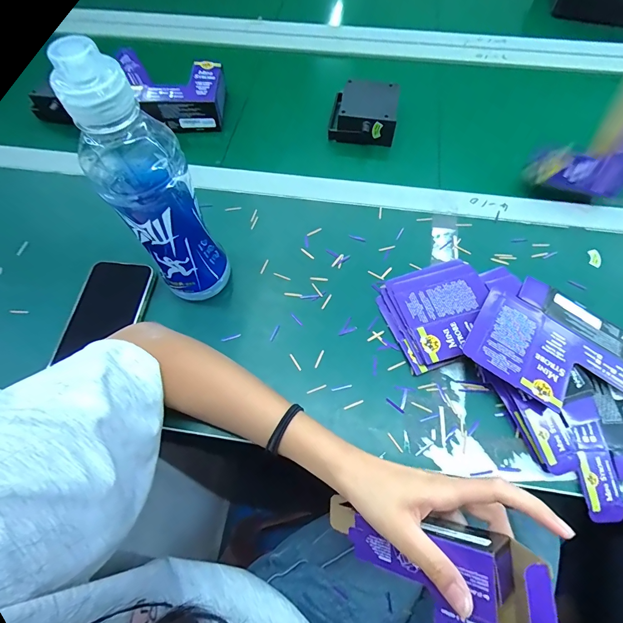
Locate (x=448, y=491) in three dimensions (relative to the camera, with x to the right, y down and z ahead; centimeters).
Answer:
(9.5, 12.5, 24.2)

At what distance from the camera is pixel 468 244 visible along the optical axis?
416 mm

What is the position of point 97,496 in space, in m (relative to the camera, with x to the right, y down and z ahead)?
(-0.133, 0.115, 0.218)

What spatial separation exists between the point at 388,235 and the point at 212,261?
0.692 ft

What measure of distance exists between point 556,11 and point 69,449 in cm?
96.8

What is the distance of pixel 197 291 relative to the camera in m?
0.368

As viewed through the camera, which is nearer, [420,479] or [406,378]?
[420,479]

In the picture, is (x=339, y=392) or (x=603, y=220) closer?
(x=339, y=392)

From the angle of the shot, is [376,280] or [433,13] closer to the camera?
[376,280]

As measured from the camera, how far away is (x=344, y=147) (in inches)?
20.15

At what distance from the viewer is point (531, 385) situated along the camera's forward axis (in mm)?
311

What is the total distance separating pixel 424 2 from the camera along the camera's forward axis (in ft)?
2.593

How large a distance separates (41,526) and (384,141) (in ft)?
1.762

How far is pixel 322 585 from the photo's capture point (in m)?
0.392

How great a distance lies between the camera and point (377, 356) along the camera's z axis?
14.12 inches

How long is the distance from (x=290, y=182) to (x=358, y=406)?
29.6cm

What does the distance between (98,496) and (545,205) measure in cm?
55.0

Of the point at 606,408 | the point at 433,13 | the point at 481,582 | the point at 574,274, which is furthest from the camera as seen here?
the point at 433,13

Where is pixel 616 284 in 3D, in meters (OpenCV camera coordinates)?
(0.341, -0.030, 0.389)

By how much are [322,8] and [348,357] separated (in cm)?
133.9

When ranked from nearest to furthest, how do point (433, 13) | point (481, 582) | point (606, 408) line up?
point (481, 582)
point (606, 408)
point (433, 13)

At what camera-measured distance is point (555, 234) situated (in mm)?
418

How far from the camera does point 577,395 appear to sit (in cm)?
31.9
